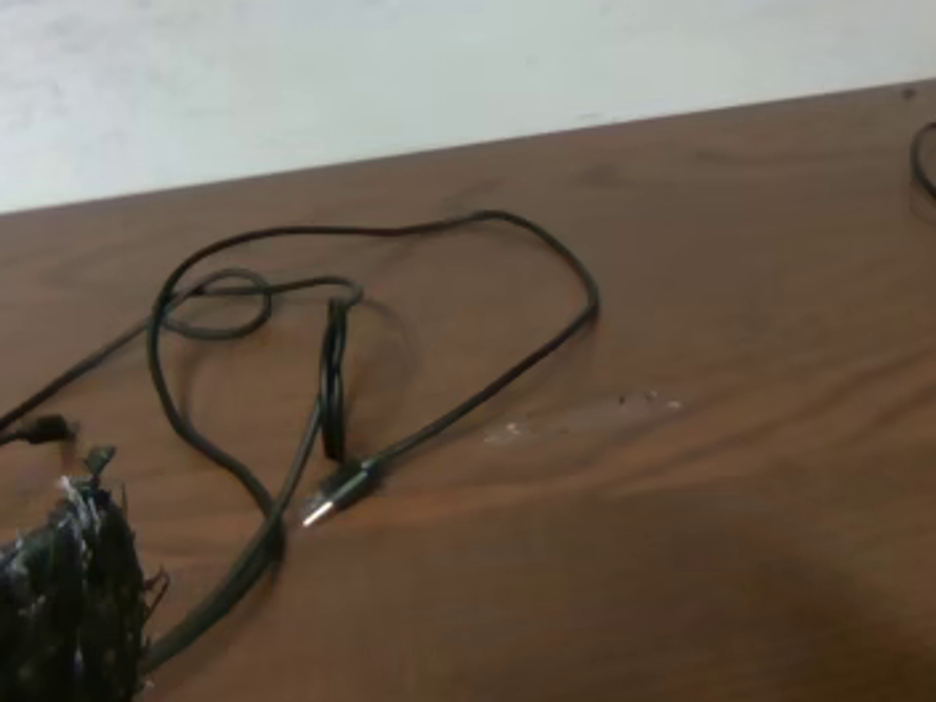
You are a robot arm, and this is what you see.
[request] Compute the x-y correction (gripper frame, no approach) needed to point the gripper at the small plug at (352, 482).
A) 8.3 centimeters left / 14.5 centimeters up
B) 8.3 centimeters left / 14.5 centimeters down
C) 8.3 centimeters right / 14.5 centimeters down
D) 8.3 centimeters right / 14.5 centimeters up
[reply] B
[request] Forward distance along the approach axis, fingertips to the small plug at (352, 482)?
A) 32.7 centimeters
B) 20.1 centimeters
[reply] B
